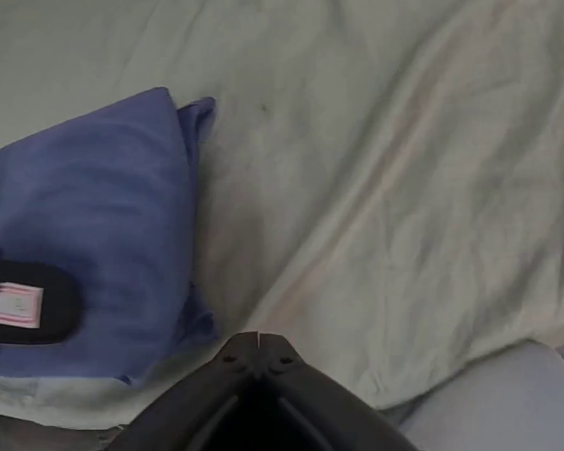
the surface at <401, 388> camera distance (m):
0.172
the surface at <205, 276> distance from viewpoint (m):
0.211
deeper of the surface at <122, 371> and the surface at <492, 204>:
surface at <492, 204>
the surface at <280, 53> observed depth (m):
0.263
